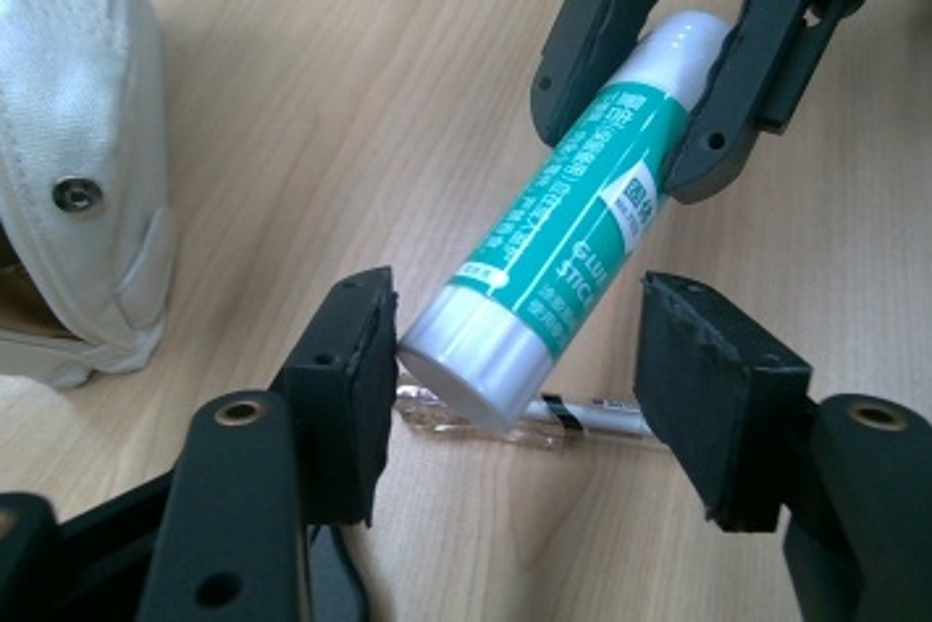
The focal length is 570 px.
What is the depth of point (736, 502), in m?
0.06
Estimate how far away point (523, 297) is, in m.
0.09
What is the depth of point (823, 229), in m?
0.19
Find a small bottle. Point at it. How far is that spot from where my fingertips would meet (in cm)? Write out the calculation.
Where the fingertips would meet: at (510, 345), depth ≈ 11.4 cm
Small bottle: at (484, 345), depth ≈ 8.5 cm
Ahead = object depth - fingertip depth = 8.5 - 11.4 = -2.9 cm
Right of the fingertips ≈ -0.6 cm
Down from the fingertips ≈ -0.2 cm
Total distance = sqrt(ahead^2 + right^2 + down^2) = sqrt((-2.9)^2 + (-0.6)^2 + (-0.2)^2) = 3.0 cm
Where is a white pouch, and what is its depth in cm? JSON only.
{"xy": [43, 240], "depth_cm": 13.5}
